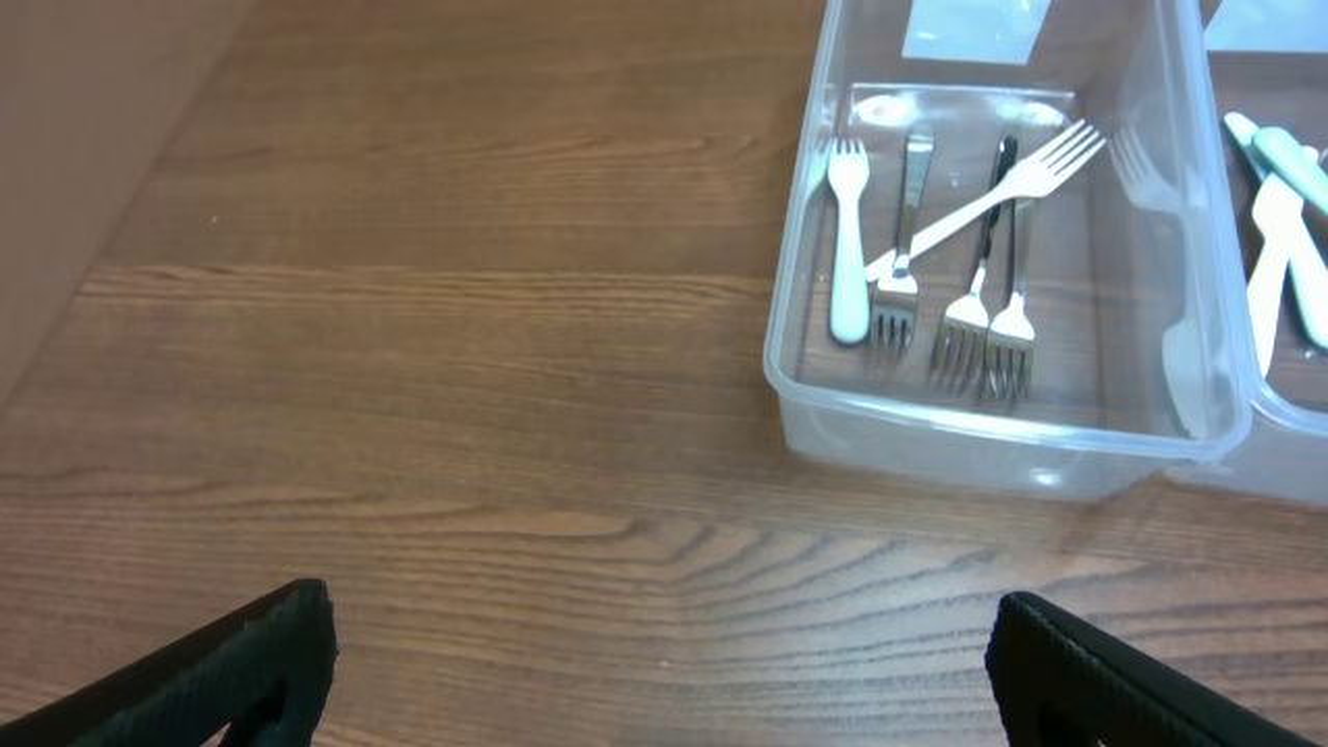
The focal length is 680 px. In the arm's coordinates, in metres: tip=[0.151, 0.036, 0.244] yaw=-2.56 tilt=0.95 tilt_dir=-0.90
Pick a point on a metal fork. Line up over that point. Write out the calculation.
Metal fork: at (897, 289)
Going straight down, the gripper lands at: (728, 696)
Offset right in the image ≈ 0.109 m
Offset up in the image ≈ 0.223 m
Image right, in the arm's axes = (cos(yaw), sin(yaw)) = (cos(-2.56), sin(-2.56)) = (-0.836, -0.549)
Image up, in the arm's axes = (-sin(yaw), cos(yaw)) = (0.549, -0.836)
Move = offset right * image right + offset up * image up = 0.109 * (-0.836, -0.549) + 0.223 * (0.549, -0.836) = (0.031, -0.246) m
Target = tip + move = (0.151, 0.036) + (0.031, -0.246) = (0.182, -0.210) m
Distance to move = sqrt(0.031^2 + (-0.246)^2) = 0.248 m
Lined up to begin with (within 0.02 m)? 0.248 >= 0.02, so no
